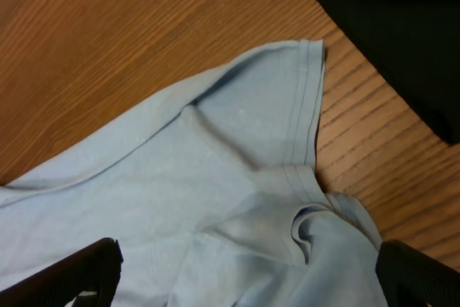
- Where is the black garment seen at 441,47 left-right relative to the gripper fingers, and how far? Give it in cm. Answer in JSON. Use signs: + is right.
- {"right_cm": 11.4}
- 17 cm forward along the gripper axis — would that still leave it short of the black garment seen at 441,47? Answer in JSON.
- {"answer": false}
